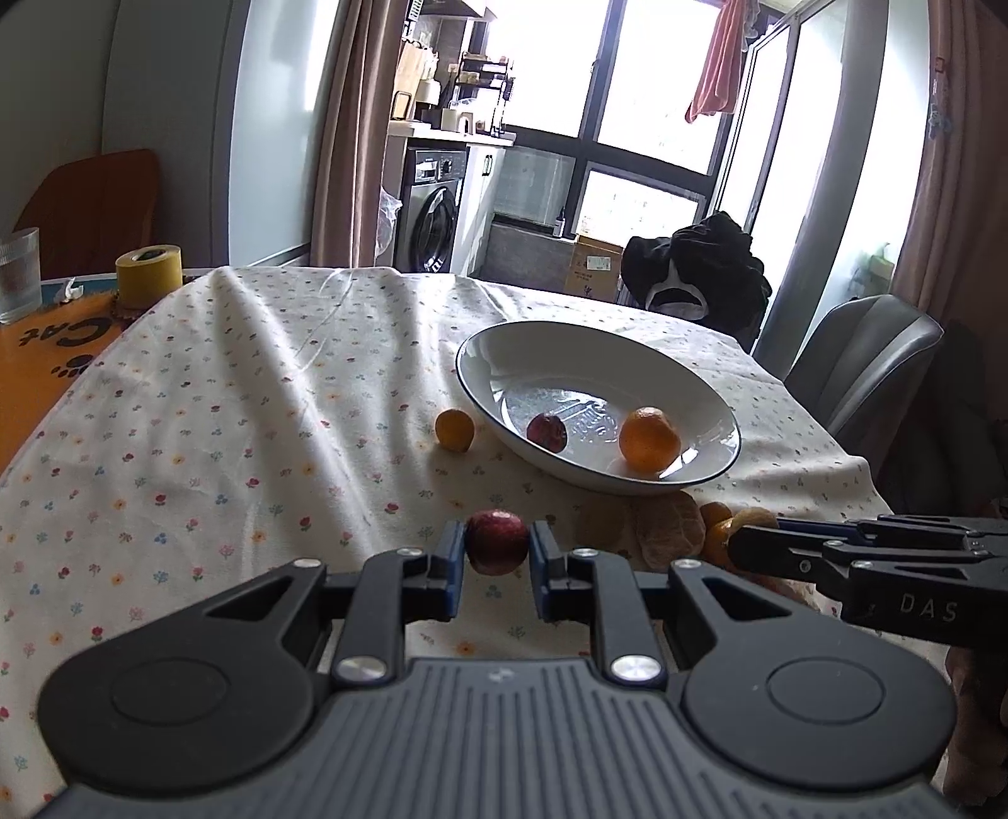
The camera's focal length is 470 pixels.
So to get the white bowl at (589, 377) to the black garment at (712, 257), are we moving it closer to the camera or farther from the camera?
farther
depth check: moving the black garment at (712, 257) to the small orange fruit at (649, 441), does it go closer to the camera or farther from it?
closer
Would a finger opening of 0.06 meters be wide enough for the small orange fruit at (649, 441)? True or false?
true
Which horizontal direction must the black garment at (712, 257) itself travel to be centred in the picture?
left
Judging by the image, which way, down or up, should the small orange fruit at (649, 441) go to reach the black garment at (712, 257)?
up
